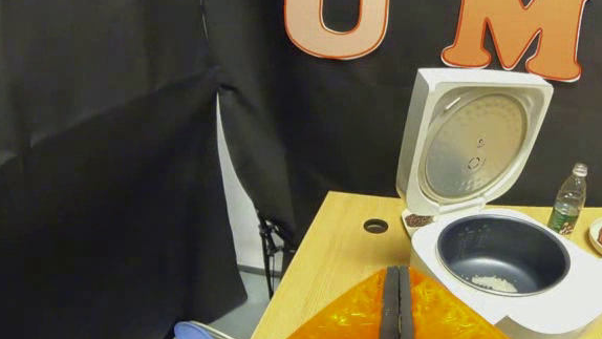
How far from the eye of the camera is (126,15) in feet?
1.910

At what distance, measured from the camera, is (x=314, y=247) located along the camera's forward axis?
2.253 ft

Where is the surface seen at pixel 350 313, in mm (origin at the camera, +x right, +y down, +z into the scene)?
(15, 60, 111)

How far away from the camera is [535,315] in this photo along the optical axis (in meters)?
0.236

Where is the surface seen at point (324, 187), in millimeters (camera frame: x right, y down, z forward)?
(72, 63, 1044)

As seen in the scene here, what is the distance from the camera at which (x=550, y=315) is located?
228mm

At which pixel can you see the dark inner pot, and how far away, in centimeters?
(503, 255), 46.0 centimeters

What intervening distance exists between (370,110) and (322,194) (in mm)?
368

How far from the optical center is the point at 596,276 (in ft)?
0.832

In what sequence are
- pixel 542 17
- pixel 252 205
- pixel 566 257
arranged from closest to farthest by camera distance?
pixel 566 257, pixel 542 17, pixel 252 205

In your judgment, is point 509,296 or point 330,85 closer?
point 509,296

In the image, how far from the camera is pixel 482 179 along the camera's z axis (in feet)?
1.528

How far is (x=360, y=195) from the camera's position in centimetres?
90.5

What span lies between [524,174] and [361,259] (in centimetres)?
50.8

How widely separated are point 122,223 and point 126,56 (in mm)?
397

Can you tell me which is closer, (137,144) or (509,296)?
(509,296)

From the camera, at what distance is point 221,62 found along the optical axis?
0.906 meters

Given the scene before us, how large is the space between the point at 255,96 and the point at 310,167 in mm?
295
